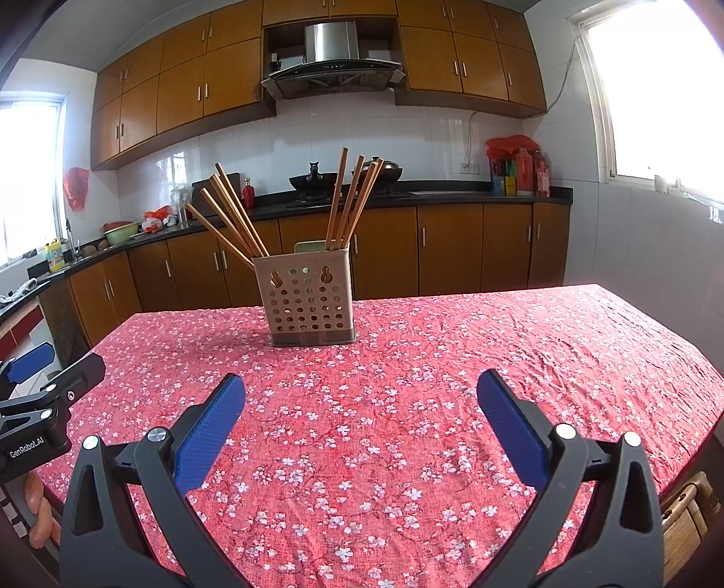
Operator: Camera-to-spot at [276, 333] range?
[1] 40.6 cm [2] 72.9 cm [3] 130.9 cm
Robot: 1
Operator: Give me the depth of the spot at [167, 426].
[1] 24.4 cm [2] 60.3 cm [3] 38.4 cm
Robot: 1
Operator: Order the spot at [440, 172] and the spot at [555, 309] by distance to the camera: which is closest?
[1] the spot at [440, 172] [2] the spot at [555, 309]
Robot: 2
